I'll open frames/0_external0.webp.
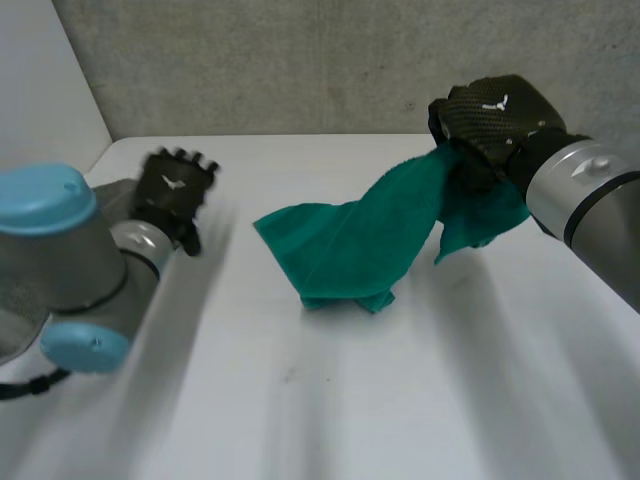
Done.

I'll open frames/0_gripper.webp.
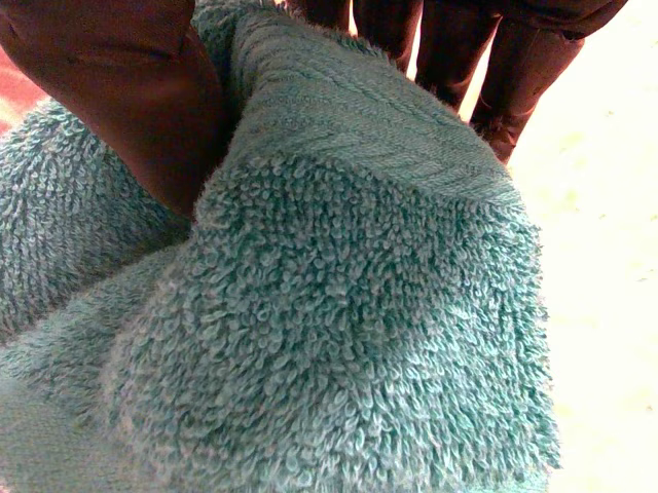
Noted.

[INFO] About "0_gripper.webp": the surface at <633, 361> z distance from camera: 0.534 m
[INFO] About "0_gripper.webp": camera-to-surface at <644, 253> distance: 0.532 m
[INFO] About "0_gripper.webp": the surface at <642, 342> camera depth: 0.530 m
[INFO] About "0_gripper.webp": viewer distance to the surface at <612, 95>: 0.551 m
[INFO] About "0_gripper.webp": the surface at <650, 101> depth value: 0.531 m
